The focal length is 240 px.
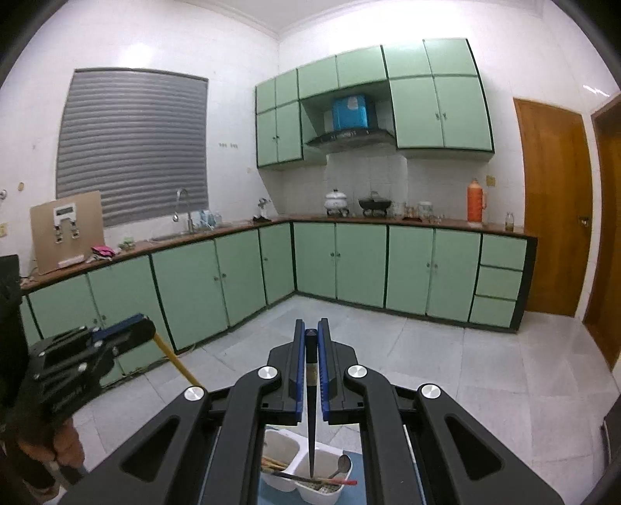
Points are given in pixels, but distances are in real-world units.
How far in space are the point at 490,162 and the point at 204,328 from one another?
2.711m

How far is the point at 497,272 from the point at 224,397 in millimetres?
1856

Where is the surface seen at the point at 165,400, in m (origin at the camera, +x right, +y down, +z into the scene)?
(-0.804, 0.754, 0.985)

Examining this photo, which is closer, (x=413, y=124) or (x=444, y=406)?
(x=444, y=406)

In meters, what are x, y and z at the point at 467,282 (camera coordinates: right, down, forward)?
(1.155, 0.130, 1.479)

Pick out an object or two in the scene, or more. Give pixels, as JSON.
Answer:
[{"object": "black chopstick", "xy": [311, 412]}]

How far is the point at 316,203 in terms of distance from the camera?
263.3 cm

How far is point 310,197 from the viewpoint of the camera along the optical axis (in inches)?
104.84

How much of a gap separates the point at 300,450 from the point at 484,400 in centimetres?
118.1

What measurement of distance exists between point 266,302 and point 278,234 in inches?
24.22

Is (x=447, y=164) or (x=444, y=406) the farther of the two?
(x=447, y=164)

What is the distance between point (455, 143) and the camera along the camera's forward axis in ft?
4.395

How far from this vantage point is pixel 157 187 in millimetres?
1582

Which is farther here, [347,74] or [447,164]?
[447,164]

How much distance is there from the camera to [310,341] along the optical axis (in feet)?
0.345

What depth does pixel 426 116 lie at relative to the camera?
4.554 ft

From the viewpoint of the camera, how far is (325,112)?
2.255 meters

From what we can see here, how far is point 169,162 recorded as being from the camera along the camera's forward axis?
1.627m
